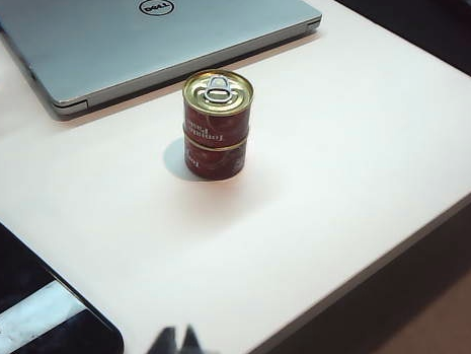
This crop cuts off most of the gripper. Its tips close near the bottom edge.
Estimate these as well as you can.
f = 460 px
> fingertips to the pull-tab lid at (216, 91) under 11 cm? Answer yes or no.
No
> fingertips to the laptop at (103, 39) under 30 cm? Answer yes or no.
No
